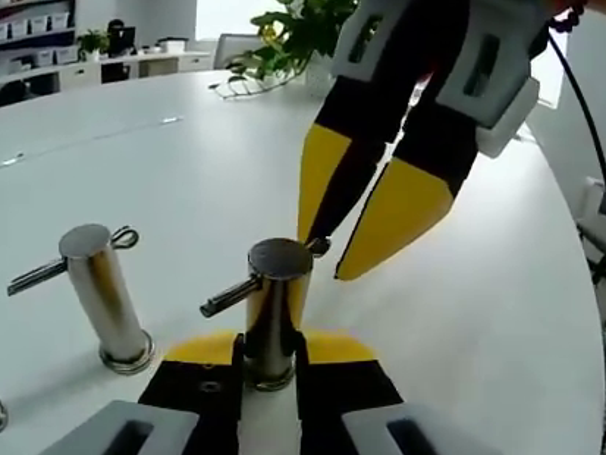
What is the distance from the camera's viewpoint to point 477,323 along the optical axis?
0.528 feet

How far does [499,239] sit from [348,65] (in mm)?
227

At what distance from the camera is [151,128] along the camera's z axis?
38.4 cm

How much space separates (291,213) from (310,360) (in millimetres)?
160

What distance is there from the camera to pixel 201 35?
3.509 m

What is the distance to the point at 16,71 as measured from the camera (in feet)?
8.332

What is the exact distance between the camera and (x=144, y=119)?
0.419 meters

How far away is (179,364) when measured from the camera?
0.079 m

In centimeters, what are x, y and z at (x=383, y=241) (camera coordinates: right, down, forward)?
(2.6, 0.5, 9.8)

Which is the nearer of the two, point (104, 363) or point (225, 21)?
point (104, 363)

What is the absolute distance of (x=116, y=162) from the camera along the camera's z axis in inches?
11.03

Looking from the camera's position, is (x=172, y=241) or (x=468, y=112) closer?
(x=468, y=112)

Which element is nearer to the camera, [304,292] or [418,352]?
[304,292]

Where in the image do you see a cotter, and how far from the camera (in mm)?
(226,301), 82 mm

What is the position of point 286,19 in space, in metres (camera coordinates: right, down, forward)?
(-0.023, -0.459, 0.580)

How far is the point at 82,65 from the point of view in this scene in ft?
6.248

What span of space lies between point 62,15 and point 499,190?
552.9 cm

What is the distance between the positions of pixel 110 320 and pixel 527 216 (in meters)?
0.397
